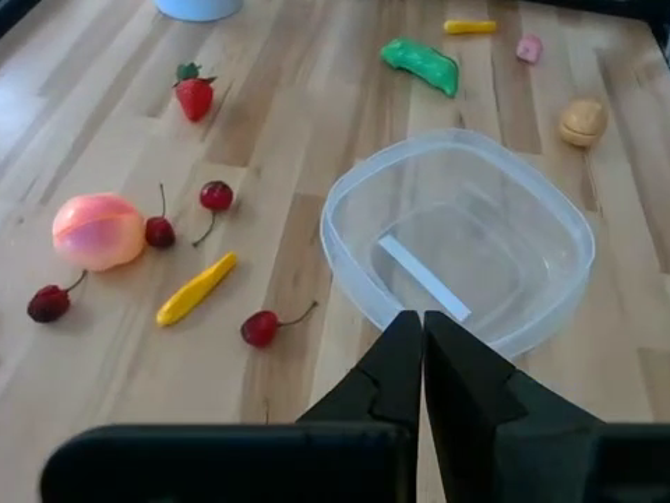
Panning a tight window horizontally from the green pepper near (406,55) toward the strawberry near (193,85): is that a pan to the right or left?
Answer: Left
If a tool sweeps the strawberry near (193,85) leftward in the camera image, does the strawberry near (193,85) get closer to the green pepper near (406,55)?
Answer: No
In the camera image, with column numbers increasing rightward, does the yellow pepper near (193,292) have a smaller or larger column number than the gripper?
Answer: Smaller
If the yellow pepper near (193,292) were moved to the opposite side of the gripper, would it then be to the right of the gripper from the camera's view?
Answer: Yes
